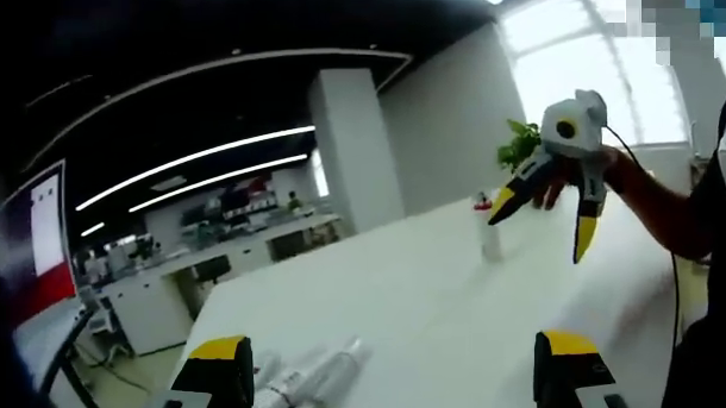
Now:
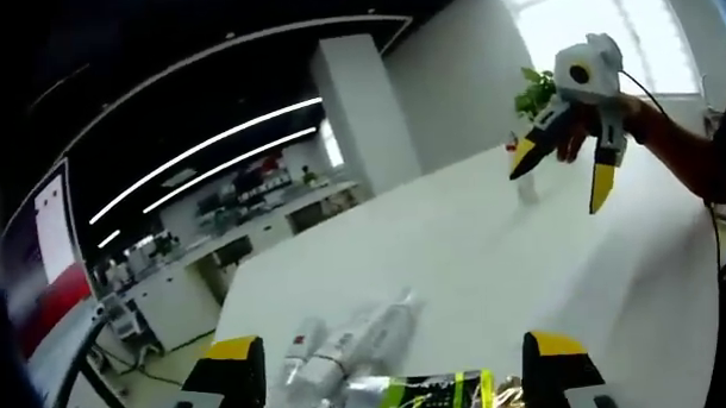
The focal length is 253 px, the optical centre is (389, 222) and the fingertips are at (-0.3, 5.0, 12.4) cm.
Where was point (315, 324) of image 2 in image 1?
[272, 357]
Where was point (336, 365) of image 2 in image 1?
[282, 398]
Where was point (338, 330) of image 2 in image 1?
[291, 366]
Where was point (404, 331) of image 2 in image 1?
[345, 377]
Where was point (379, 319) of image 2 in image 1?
[324, 363]
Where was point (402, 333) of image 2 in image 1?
[344, 379]
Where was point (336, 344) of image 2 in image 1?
[285, 379]
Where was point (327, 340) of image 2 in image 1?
[280, 373]
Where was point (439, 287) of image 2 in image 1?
[392, 337]
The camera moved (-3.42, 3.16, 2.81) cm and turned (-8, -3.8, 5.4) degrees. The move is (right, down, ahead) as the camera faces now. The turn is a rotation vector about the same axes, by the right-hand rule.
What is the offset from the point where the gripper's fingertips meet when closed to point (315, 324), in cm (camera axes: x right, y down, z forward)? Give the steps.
Match in image 1: (272, 357)
Lens distortion: too large to triangulate
Depth: about 30.4 cm
Right of the camera: about -9.7 cm
Down from the camera: about 13.3 cm
Offset = (right, down, depth) - fingertips = (-9.7, 13.3, 30.4) - (-0.3, 5.0, 12.4) = (-9.4, 8.3, 18.0) cm
Is that point where the fingertips would close? no
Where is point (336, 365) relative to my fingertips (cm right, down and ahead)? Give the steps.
Match in image 1: (282, 398)
Lens distortion: too large to triangulate
Depth: about 22.1 cm
Right of the camera: about -5.4 cm
Down from the camera: about 14.4 cm
Offset = (right, down, depth) - fingertips = (-5.4, 14.4, 22.1) - (-0.3, 5.0, 12.4) = (-5.1, 9.4, 9.7) cm
Is that point where the fingertips would close? no
